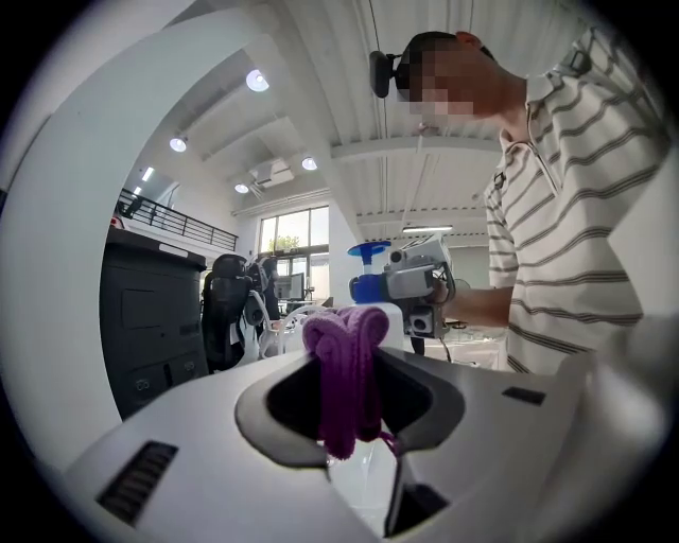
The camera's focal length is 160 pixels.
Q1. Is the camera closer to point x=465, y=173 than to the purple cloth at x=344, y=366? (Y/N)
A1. N

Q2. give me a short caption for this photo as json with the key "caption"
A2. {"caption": "fisheye view of a gripper holding a folded cloth while a person with a headset stands nearby in a bright workspace"}

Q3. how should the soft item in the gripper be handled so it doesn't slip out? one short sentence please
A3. keep the jaws closed firmly on the folded fabric and move it slowly.

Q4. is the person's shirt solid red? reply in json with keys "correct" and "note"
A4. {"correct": false, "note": "the shirt isn't solid red, it's a light color with dark stripes"}

